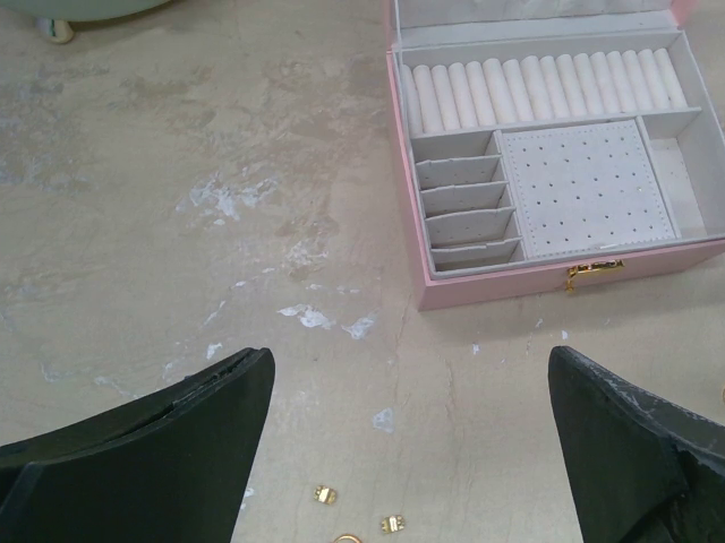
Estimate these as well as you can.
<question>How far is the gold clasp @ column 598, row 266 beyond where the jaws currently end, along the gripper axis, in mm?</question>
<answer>138</answer>
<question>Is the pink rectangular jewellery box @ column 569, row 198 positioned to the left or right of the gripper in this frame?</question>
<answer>right</answer>
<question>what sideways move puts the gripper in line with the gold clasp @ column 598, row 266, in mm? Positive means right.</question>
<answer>115</answer>
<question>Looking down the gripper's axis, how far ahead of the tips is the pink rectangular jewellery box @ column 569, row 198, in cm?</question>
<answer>18</answer>
